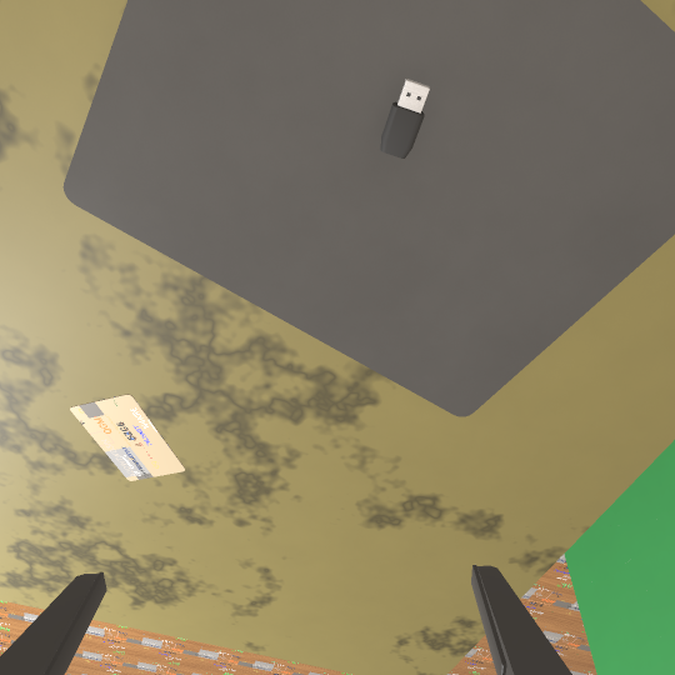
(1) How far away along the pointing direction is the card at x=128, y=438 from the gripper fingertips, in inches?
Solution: About 12.0 inches along the axis.
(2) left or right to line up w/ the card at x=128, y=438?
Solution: It's left for the card at x=128, y=438.
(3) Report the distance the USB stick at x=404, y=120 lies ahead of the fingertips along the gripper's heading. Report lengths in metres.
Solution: Roughly 0.216 metres ahead of the tips.
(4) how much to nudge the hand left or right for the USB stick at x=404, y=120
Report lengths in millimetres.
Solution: About 40 millimetres to the right.
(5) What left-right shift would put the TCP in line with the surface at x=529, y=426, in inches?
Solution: For the surface at x=529, y=426: 5.6 inches to the right.
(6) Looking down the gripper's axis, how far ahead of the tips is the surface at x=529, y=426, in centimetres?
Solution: 27.5 centimetres from the fingertips.
